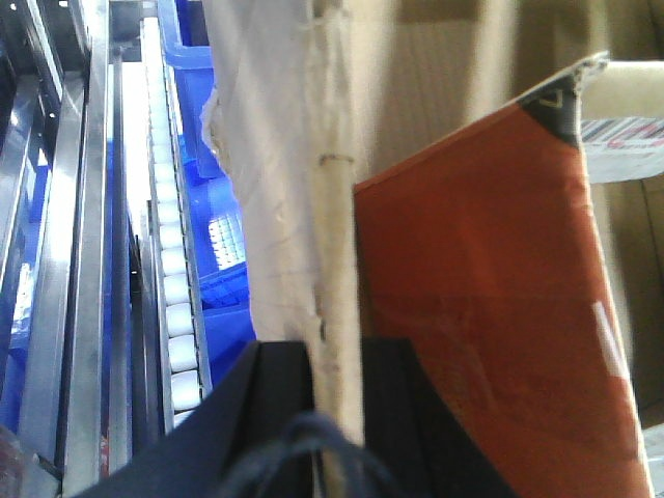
Operator: ok so the brown cardboard box @ <269, 156> and pixel <256, 323>, which one is further away from the camera in this shot
(A) pixel <256, 323>
(B) the brown cardboard box @ <269, 156>
Robot: A
Operator: What's the depth of the orange-red carton panel @ <477, 342> in this frame?
(A) 156 millimetres
(B) 110 millimetres
(C) 78 millimetres
Robot: A
Operator: Give the depth of pixel <266, 408> relative to the camera.
(A) 318 millimetres
(B) 205 millimetres
(C) 132 millimetres
(D) 85 millimetres
Robot: D
